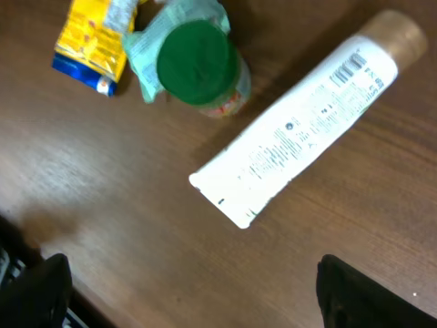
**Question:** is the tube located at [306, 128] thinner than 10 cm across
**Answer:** yes

